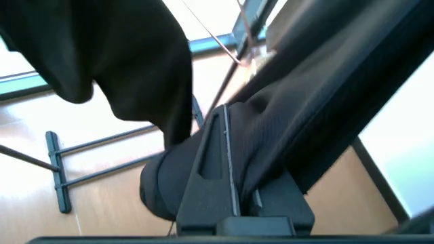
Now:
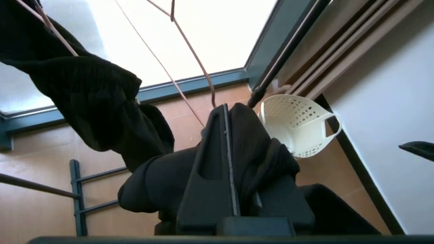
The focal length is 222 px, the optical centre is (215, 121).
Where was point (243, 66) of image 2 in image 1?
[231, 31]
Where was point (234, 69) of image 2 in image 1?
[221, 34]
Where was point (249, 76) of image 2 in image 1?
[236, 42]
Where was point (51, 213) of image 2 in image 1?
[29, 189]
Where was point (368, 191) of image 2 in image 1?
[357, 153]
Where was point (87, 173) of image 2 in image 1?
[67, 145]
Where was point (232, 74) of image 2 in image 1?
[219, 39]
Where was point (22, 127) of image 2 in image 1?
out of view
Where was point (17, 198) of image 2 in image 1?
out of view
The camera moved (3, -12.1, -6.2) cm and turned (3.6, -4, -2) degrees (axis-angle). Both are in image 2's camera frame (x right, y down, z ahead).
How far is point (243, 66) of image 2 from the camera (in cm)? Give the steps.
Same point in image 1: (231, 31)
Lens distortion: small
Without the rotation = (231, 31) rotated by (-3.6, 4, 2) degrees = (249, 47)
Parallax in y = 47 - 66 = -19 px
Pixels from centre = 47 - 121 = -74 px
Depth = (focal length * move down - pixels from centre * move ahead) / parallax = (222 * (-12.1) - (-74) * (-6.2)) / (-19) = (-2686.2 - 458.8) / (-19) = -3145 / (-19) = 165.5 cm
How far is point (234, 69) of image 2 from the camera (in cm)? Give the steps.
Same point in image 1: (221, 34)
Lens distortion: small
Without the rotation = (221, 34) rotated by (-3.6, 4, 2) degrees = (239, 50)
Parallax in y = 50 - 69 = -19 px
Pixels from centre = 50 - 121 = -71 px
Depth = (focal length * move down - pixels from centre * move ahead) / parallax = (222 * (-12.1) - (-71) * (-6.2)) / (-19) = (-2686.2 - 440.2) / (-19) = -3126.4 / (-19) = 164.5 cm
